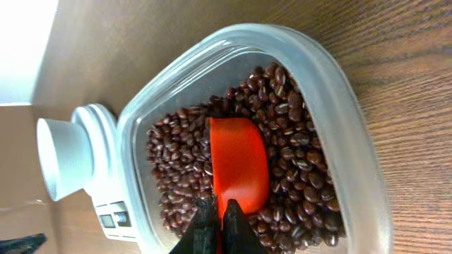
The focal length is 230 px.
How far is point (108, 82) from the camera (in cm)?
36.1
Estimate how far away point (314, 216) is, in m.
0.105
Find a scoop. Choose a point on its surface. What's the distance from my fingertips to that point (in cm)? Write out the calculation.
Where the fingertips would meet: at (223, 210), depth: about 9.5 cm
Scoop: at (237, 149), depth: about 11.5 cm
Forward = object depth - fingertip depth = 11.5 - 9.5 = 2.0 cm
Right of the fingertips: about 0.7 cm
Down from the fingertips: about -2.3 cm
Distance = sqrt(forward^2 + right^2 + down^2) = sqrt(2.0^2 + 0.7^2 + (-2.3)^2) = 3.1 cm
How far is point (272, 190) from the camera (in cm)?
11.6
